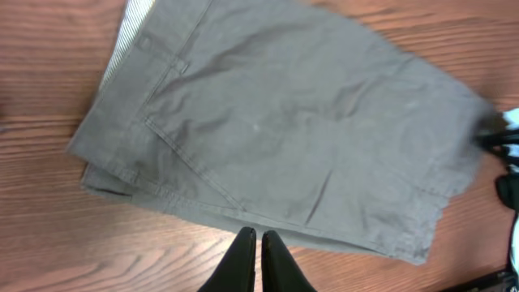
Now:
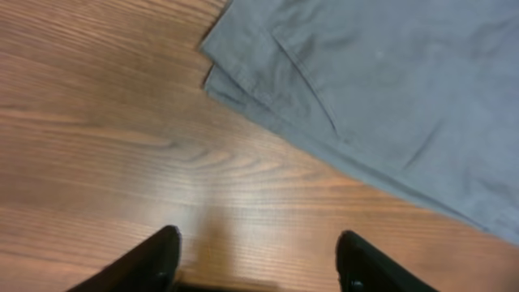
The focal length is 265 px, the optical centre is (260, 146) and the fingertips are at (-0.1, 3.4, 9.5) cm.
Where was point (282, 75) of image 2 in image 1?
[165, 160]
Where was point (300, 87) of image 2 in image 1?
[184, 170]
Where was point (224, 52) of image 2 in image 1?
[95, 151]
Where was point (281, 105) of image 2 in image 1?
[169, 190]
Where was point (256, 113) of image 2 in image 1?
[146, 201]
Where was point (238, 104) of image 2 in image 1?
[123, 196]
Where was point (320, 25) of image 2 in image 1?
[192, 111]
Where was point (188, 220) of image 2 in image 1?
out of view
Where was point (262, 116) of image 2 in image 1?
[153, 203]
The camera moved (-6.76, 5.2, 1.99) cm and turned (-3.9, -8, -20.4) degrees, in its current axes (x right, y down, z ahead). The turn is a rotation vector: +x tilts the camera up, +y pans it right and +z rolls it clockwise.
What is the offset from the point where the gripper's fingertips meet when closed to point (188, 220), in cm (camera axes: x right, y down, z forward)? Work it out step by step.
Same point in image 1: out of view, so can't triangulate
Estimated depth ≈ 33.8 cm
Right of the camera = (x − centre x) × depth ÷ focal length = (188 − 260) × 33.8 ÷ 265 = -9.2 cm
Down from the camera = (y − centre y) × depth ÷ focal length = (220 − 146) × 33.8 ÷ 265 = 9.4 cm
Offset = (right, down, depth) − fingertips = (-9.2, 9.4, 33.8) − (-0.1, 3.4, 9.5) = (-9.1, 6.0, 24.3) cm
Would closing now pinch that exact spot? no
